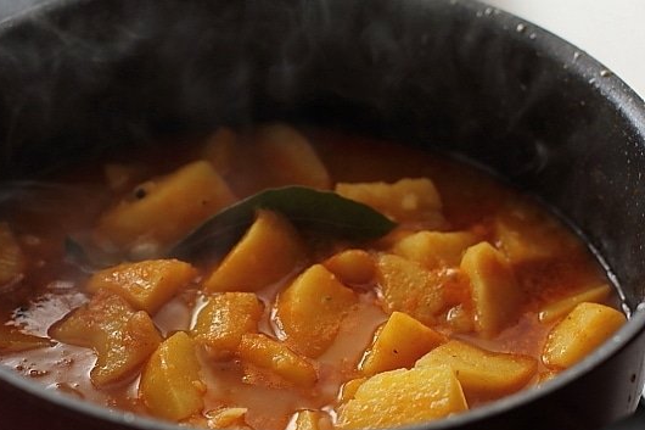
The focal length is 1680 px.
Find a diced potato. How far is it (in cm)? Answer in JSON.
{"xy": [166, 208], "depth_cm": 52.0}
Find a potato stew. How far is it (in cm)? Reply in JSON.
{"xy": [279, 284], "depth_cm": 49.7}
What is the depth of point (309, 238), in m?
0.514
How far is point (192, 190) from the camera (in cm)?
52.5
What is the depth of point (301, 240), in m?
0.511
